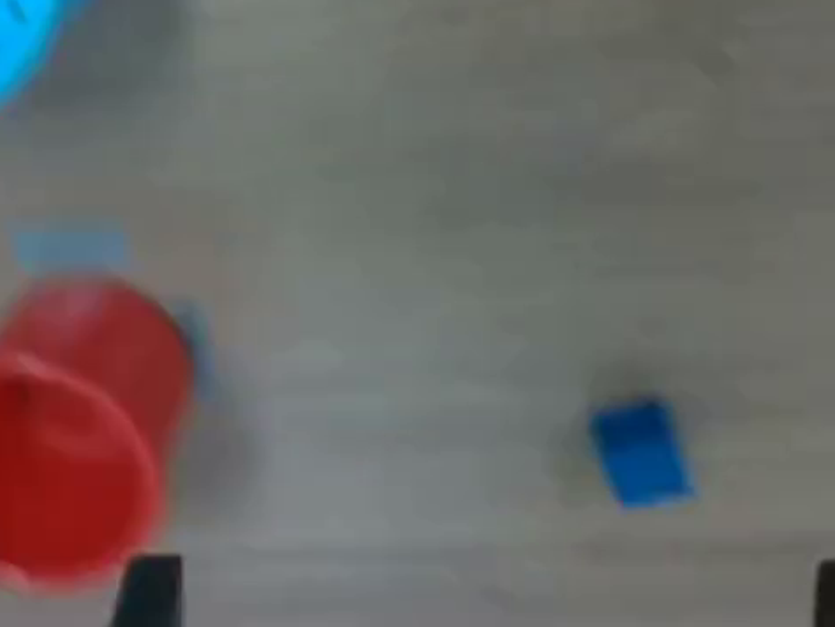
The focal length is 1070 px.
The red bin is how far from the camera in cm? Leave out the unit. 41.9
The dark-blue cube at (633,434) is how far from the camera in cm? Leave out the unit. 37.7
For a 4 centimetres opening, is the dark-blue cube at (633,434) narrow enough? yes
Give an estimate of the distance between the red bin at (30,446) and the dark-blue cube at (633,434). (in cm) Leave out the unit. 22.3
